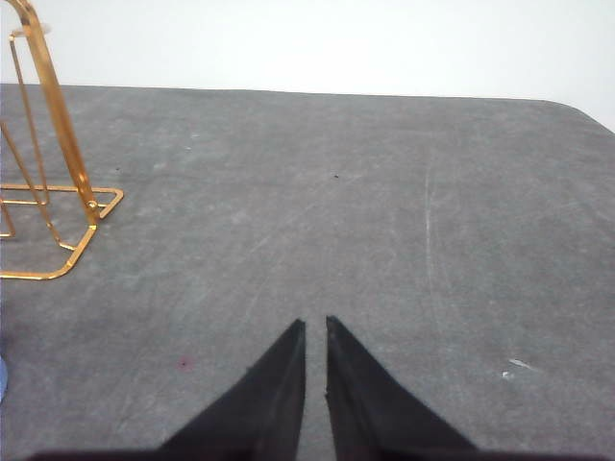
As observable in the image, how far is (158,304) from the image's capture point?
28.6 centimetres

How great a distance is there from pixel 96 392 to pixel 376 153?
1.214ft

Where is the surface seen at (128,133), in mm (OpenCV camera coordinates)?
(-224, -114, 522)

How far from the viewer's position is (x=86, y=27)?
0.638 m

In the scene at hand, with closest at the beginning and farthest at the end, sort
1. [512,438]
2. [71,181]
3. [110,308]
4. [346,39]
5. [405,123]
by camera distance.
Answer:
[512,438]
[110,308]
[71,181]
[405,123]
[346,39]

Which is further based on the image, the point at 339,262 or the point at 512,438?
the point at 339,262

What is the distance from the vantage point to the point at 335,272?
12.58 inches

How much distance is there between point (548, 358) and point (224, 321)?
7.77 inches

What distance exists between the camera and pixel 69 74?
677 mm

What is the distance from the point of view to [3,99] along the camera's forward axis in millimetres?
614

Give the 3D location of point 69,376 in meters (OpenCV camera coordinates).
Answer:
(-0.134, 0.080, 0.239)

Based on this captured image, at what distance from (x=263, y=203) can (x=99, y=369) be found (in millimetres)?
200

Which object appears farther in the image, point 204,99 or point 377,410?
point 204,99

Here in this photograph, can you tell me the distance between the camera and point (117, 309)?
281mm

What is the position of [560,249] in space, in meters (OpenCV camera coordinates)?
(0.197, 0.016, 0.352)

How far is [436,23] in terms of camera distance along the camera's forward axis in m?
0.626

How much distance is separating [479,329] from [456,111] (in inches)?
17.23

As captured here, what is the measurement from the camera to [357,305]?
0.291 meters

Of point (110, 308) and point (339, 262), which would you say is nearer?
point (110, 308)

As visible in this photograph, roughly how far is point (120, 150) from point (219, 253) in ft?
0.763

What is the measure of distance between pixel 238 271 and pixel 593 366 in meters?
0.233

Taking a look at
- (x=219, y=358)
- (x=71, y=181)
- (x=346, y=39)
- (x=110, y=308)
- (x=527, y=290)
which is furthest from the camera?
(x=346, y=39)

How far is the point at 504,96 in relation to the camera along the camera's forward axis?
2.238 ft
